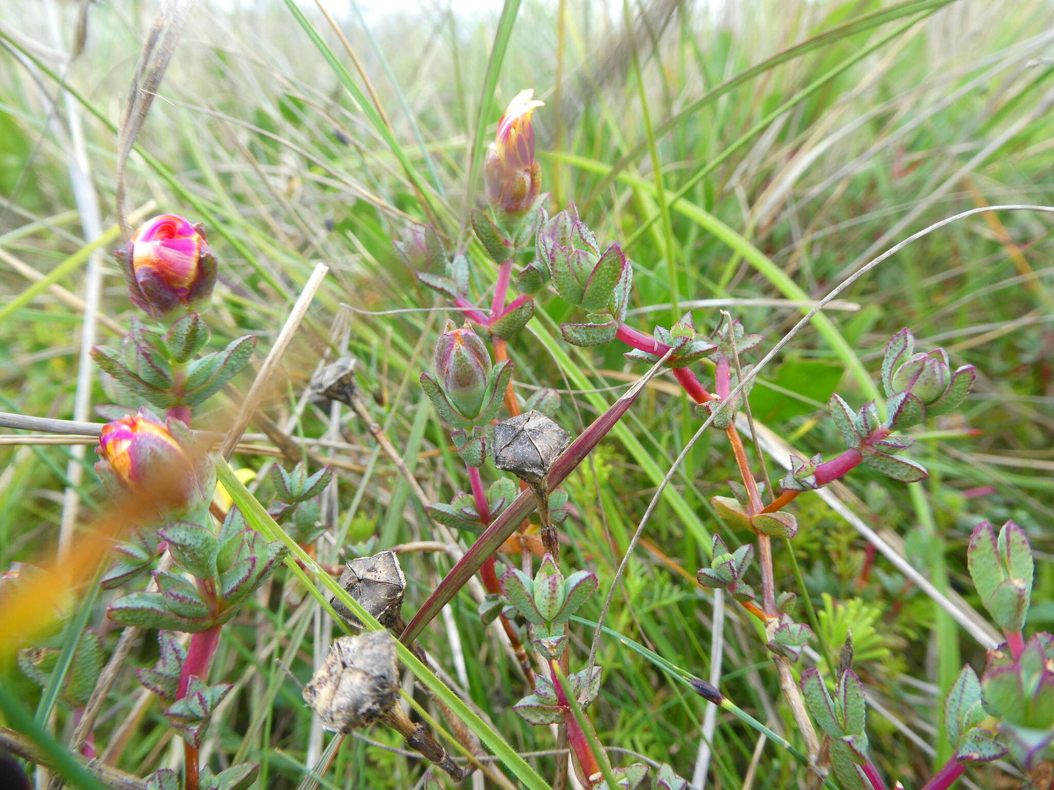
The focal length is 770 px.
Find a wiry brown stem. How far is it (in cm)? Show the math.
Position in the image: (773, 622)
Edge pixels: (732, 426), (817, 786)
Apparent size = sqrt((817 - 732)**2 + (786 - 426)**2) = 370 px
True size ~ 3.8 cm
Distance = focal length * true size / apparent size = 770 * 3.8 / 370 = 7.9 cm
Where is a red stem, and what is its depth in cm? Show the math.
Position in the image: (493, 574)
Edge pixels: (466, 465), (531, 688)
Apparent size = sqrt((531 - 466)**2 + (688 - 465)**2) = 232 px
True size ~ 2.7 cm
Distance = focal length * true size / apparent size = 770 * 2.7 / 232 = 9.0 cm
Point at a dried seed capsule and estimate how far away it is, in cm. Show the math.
Position in the image: (369, 693)
Edge pixels: (329, 653), (459, 779)
Apparent size = sqrt((459 - 329)**2 + (779 - 653)**2) = 181 px
True size ~ 1.6 cm
Distance = focal length * true size / apparent size = 770 * 1.6 / 181 = 6.8 cm
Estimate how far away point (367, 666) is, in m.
0.07
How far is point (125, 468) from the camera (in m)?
0.07
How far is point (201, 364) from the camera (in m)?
0.09
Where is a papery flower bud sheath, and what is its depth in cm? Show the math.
Position in the image: (513, 158)
Edge pixels: (508, 212), (521, 91)
Apparent size = sqrt((521 - 508)**2 + (212 - 91)**2) = 122 px
True size ~ 1.4 cm
Distance = focal length * true size / apparent size = 770 * 1.4 / 122 = 8.8 cm
